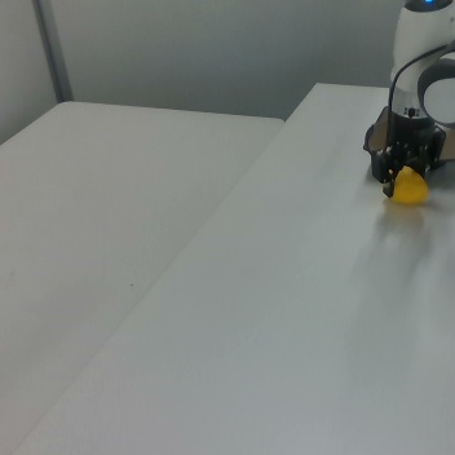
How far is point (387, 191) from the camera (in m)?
1.40
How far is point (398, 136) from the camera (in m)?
1.30
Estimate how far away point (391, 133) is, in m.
1.32
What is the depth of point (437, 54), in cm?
118.0
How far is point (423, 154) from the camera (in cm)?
136.1
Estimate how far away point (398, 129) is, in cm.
129.6
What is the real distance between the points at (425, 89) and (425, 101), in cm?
1.6
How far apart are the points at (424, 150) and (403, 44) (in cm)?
22.5
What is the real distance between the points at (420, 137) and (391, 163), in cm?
8.2
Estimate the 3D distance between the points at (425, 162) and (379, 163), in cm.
10.7
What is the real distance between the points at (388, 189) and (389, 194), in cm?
1.1
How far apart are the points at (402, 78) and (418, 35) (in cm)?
8.0
